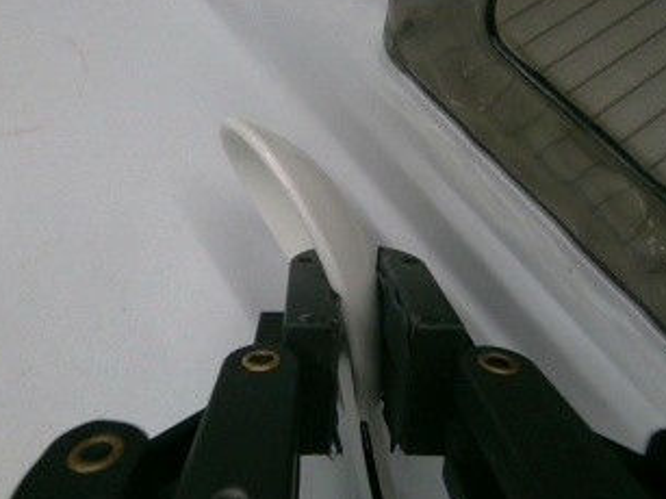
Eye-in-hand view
* **camera range to pixel 634,306 (centimetres):** 12.0
* **pixel 191,350–pixel 634,306 distance (centimetres):** 10.9
* **pixel 554,348 z-depth (centimetres):** 11.5
* **pixel 270,296 z-depth (centimetres):** 11.6
* **pixel 191,350 z distance from camera (centimetres):** 11.1
